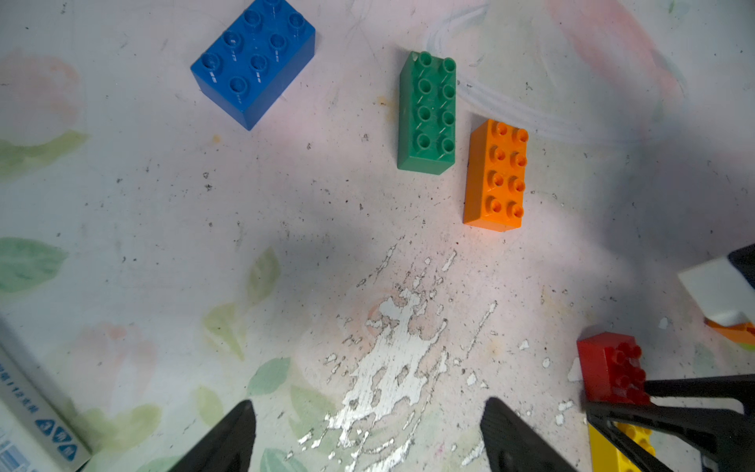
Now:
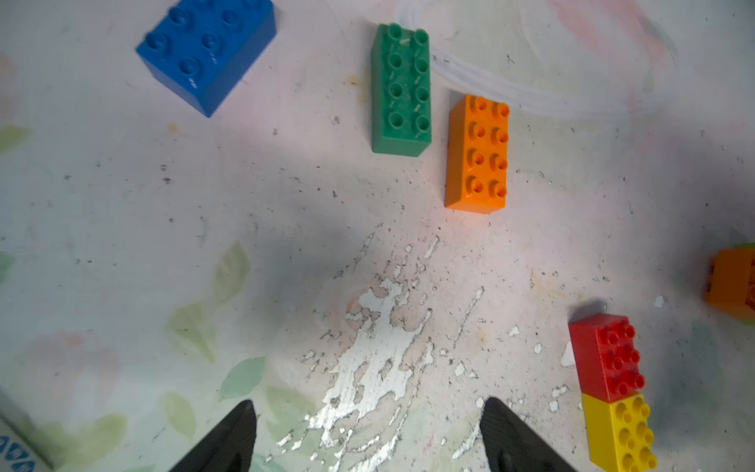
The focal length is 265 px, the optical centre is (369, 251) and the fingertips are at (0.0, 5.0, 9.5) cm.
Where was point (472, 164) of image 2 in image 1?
[492, 185]
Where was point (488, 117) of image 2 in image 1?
[509, 141]
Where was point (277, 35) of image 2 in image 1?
[315, 57]
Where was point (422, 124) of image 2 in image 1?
[447, 145]
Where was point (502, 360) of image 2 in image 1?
[512, 372]
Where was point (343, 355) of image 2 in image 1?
[362, 359]
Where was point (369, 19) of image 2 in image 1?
[400, 44]
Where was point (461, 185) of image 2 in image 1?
[480, 204]
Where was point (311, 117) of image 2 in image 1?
[342, 133]
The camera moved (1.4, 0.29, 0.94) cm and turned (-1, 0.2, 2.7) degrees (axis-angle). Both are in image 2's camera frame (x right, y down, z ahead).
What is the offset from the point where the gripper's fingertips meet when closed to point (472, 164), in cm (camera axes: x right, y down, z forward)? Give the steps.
Same point in image 1: (492, 185)
Lens distortion: small
With the camera's turn undone = (492, 185) rotated by (1, -0.2, -2.7) degrees = (488, 174)
Disparity in x = 488 − 472 = 16 px
Pixels from centre = 488 − 369 = 119 px
Depth = (focal length × move right − pixels from centre × move ahead) / disparity = (265 × 1.4 − 119 × 0.94) / 16 = (371 − 111.86) / 16 = 259.14 / 16 = 16.2 cm
Right of the camera ≈ 6.4 cm
Down from the camera ≈ -5.0 cm
Offset = (right, down, depth) − fingertips = (6.4, -5.0, 16.2) − (0.0, 5.0, 9.5) = (6.4, -10.0, 6.7) cm
Would the fingertips close on that exact spot? no
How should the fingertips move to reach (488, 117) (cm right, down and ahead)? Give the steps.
Same point in image 1: (509, 141)
Lens distortion: small
With the camera's turn undone = (509, 141) rotated by (1, -0.2, -2.7) degrees = (503, 129)
Disparity in x = 503 − 488 = 15 px
Pixels from centre = 503 − 369 = 134 px
Depth = (focal length × move right − pixels from centre × move ahead) / disparity = (265 × 1.4 − 134 × 0.94) / 15 = (371 − 125.96) / 15 = 245.04 / 15 = 16.3 cm
Right of the camera ≈ 7.4 cm
Down from the camera ≈ -7.8 cm
Offset = (right, down, depth) − fingertips = (7.4, -7.8, 16.3) − (0.0, 5.0, 9.5) = (7.4, -12.8, 6.8) cm
Would the fingertips close on that exact spot? no
